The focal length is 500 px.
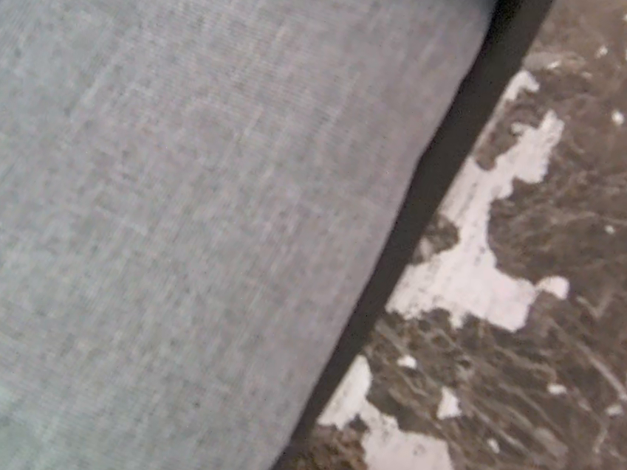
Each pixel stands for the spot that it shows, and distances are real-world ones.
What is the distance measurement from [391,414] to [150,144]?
2.73 inches

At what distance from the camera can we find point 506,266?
0.371ft

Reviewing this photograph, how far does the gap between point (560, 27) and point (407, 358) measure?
0.078m

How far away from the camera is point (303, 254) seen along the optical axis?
82 millimetres

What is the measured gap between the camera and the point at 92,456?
0.069 m

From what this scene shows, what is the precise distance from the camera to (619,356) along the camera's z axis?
0.375 feet

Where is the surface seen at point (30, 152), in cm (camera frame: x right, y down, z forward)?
(-4.4, -1.2, 7.1)

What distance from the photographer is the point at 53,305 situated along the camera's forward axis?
6.9 cm

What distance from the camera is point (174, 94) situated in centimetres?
7.8

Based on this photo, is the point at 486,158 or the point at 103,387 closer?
the point at 103,387

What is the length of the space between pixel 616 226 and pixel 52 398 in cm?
11.6

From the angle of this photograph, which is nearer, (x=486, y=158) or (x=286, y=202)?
(x=286, y=202)

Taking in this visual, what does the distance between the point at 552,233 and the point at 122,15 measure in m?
0.096

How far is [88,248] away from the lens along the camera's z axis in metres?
0.072

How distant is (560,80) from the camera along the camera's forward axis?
121 millimetres

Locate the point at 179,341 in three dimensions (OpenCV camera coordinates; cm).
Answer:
(-2.1, 1.5, 7.4)

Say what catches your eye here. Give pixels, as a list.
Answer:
- black zipper band [419,225]
